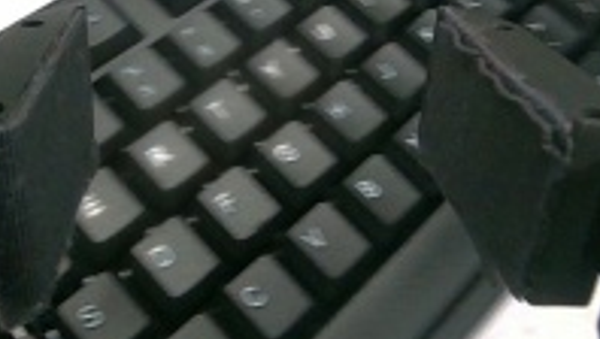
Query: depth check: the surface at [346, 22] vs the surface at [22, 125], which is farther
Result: surface at [346, 22]
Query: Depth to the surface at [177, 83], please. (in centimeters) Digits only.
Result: 15.6
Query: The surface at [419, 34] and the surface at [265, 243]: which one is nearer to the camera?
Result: surface at [265, 243]
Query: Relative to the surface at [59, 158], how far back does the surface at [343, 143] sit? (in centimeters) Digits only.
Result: 7.1
